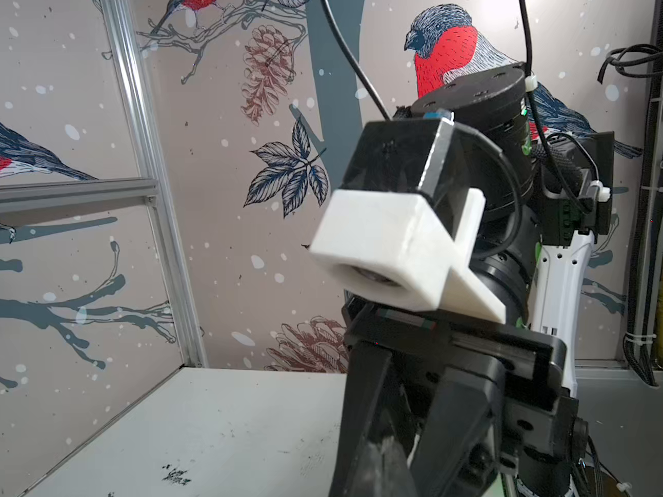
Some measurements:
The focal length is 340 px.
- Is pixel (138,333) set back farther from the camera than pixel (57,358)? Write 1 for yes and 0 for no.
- 1
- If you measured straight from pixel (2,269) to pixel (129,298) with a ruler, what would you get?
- 22.3 cm.
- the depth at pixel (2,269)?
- 62.4 cm.
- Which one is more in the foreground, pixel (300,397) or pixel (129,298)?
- Pixel (300,397).
